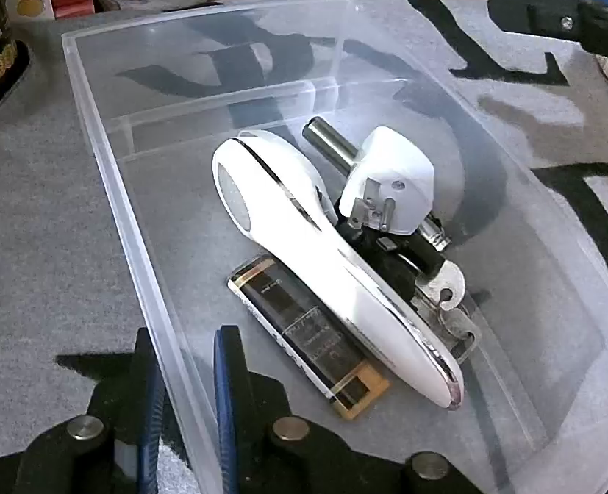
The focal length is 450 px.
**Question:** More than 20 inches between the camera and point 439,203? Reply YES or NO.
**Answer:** NO

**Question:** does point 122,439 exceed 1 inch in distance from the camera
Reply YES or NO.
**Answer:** YES

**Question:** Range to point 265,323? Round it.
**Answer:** around 7 inches

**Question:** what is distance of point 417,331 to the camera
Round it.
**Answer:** around 6 inches

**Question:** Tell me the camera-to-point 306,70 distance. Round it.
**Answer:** around 10 inches

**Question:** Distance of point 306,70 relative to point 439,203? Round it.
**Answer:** around 4 inches

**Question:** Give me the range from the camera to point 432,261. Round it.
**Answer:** around 8 inches

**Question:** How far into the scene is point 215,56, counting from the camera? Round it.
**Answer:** around 9 inches

